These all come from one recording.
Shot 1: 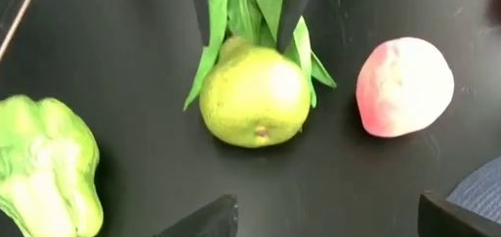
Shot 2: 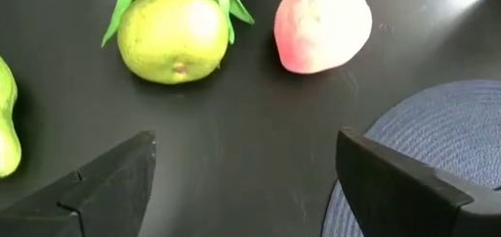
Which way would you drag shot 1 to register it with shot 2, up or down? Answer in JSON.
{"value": "up"}
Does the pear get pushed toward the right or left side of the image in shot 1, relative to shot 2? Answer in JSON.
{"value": "right"}
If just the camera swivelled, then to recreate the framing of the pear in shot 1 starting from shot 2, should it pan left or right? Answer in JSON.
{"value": "left"}
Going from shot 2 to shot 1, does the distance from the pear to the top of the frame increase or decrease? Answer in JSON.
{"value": "increase"}
